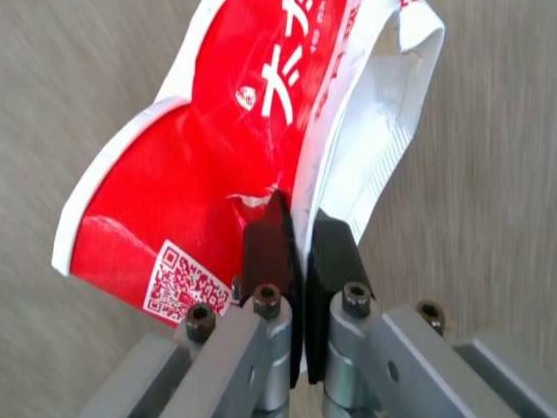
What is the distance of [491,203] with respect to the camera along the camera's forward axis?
22.3 centimetres

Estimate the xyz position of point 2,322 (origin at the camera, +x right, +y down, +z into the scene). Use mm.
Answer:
(-195, 60, 221)

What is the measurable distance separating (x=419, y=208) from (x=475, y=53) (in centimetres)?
9.9

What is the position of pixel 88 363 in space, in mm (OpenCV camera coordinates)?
(-127, 77, 212)

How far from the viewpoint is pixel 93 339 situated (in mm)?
215

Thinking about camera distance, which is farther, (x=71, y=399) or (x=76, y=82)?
(x=76, y=82)

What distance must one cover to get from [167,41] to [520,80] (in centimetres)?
26.1

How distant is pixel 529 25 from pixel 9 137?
1.313ft

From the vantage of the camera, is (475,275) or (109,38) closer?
(475,275)

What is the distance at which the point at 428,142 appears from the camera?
23.4 centimetres

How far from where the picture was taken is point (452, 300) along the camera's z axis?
211mm

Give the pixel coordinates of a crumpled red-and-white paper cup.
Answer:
(219, 147)

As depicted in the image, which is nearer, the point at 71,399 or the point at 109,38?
the point at 71,399

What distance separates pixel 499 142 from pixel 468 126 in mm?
21

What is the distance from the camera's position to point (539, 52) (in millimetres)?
244

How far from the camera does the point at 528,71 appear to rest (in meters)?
0.242

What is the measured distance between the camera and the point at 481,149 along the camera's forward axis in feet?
0.758

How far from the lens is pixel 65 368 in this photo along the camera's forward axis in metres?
0.212
